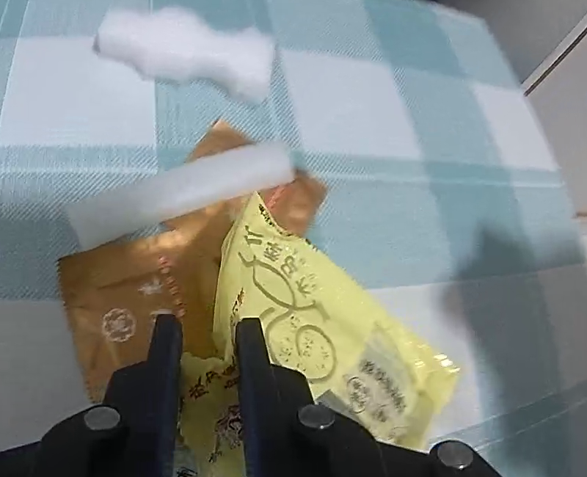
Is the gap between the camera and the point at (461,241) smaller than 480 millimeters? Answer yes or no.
yes
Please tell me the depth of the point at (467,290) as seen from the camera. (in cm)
21.9
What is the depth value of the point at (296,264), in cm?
14.0
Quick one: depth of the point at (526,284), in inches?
9.3
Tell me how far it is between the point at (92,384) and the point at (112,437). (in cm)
9.0
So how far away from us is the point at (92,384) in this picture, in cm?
14.2
